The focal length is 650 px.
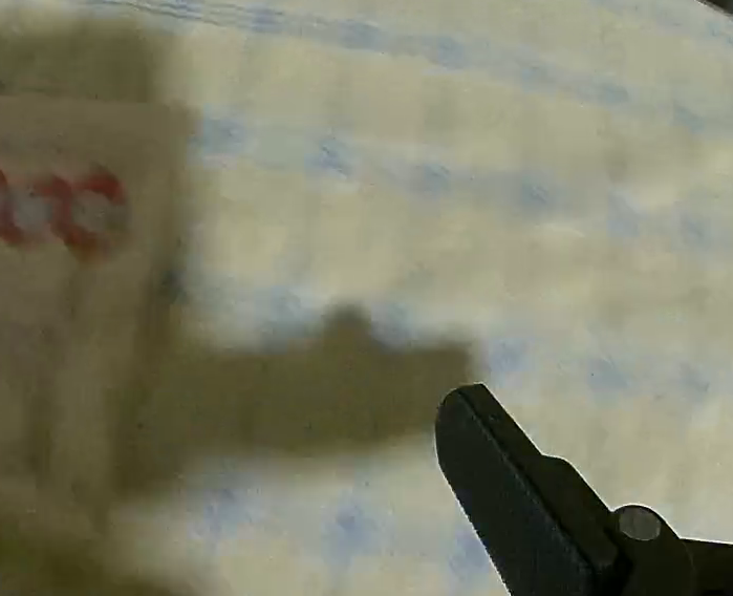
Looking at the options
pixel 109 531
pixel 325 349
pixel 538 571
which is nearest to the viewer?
pixel 538 571

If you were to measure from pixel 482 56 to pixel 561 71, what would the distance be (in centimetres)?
2.8

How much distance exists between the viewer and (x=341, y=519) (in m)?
0.14

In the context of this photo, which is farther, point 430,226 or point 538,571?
point 430,226

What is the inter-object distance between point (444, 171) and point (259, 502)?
9.9 centimetres

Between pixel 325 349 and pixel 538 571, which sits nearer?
pixel 538 571

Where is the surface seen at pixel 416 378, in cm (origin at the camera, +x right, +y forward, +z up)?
(1.3, 15.6, -1.9)

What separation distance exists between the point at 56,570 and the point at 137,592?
0.064ft

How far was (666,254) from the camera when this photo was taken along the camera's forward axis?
180mm

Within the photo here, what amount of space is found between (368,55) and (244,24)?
4.0 centimetres

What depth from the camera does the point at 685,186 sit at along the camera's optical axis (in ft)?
0.62

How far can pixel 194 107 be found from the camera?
172 mm

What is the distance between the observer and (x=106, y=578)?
12.8 centimetres

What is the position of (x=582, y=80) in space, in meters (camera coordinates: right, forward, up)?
(0.075, 0.198, 0.067)

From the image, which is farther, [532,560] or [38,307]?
[38,307]

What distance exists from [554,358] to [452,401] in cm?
6.2

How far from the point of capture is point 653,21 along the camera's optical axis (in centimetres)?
21.5

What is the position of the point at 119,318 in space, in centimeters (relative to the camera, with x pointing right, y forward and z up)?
(-5.9, 14.9, -0.6)

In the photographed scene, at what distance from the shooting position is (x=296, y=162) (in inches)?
6.73

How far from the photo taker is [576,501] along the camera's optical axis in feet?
0.28

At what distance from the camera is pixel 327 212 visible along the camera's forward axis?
0.17m

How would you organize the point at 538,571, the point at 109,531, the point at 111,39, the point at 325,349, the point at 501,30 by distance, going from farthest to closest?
the point at 501,30, the point at 111,39, the point at 325,349, the point at 109,531, the point at 538,571

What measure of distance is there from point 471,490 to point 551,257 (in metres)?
0.09
